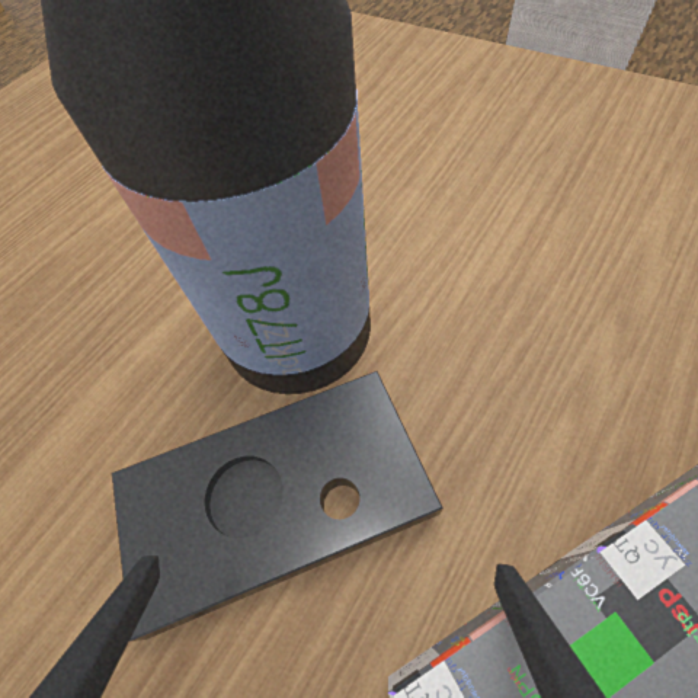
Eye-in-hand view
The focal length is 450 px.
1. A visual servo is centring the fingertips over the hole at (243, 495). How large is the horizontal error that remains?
approximately 3.3 cm
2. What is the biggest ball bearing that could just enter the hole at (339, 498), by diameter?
approximately 1.1 cm
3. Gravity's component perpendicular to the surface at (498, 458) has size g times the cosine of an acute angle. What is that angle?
approximately 0°
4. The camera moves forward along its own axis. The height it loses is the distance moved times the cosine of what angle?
approximately 30°
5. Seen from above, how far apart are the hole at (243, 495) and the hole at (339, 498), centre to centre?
approximately 2.6 cm
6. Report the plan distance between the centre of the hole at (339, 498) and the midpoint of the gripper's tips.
approximately 1.9 cm
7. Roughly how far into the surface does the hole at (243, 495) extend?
approximately 0.5 cm
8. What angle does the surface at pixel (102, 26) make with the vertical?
approximately 27°
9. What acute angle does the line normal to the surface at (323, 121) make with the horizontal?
approximately 0°
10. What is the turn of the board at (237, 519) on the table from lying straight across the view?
approximately 21°
